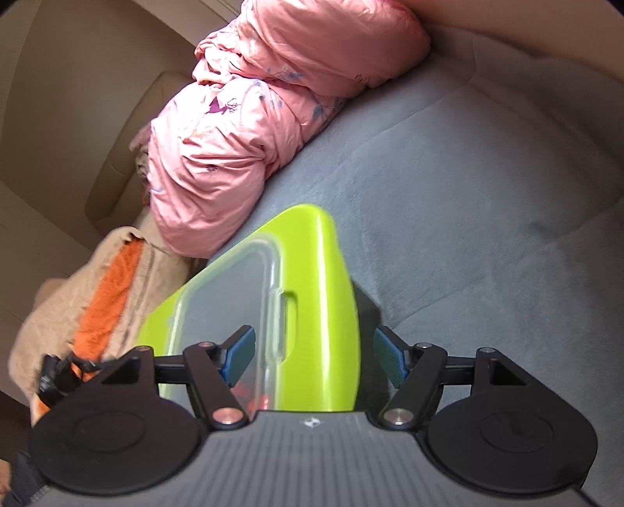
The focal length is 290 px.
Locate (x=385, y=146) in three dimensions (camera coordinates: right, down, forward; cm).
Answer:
(11.7, -20.3, 44.5)

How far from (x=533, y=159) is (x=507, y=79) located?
0.155m

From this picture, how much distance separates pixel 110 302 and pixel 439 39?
3.719 ft

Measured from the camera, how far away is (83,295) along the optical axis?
0.781 m

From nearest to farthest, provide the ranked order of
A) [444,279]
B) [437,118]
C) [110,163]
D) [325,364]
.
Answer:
[325,364] → [444,279] → [437,118] → [110,163]

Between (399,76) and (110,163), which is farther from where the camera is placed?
(110,163)

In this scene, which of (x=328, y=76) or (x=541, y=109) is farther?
(x=328, y=76)

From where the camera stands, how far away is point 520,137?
0.258 m

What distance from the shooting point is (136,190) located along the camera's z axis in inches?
76.18

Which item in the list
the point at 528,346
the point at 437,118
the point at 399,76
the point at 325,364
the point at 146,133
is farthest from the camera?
the point at 146,133

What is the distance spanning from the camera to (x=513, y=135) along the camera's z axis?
0.870ft

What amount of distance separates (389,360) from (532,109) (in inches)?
14.49

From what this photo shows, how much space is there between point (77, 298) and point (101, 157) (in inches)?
67.05

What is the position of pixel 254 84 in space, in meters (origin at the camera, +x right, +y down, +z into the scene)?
(-0.137, -0.419, 0.560)

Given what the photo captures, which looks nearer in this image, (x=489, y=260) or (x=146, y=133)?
(x=489, y=260)

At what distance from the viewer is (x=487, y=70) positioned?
0.314m

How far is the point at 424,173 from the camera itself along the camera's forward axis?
349 millimetres

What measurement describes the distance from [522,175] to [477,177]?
0.056m

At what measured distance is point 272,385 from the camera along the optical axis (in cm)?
15.5

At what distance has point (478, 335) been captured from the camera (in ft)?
0.677

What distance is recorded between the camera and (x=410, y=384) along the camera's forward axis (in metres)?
0.071

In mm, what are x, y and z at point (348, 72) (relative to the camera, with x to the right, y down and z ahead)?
(72, -424, 526)

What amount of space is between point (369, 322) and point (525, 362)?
16.6 centimetres
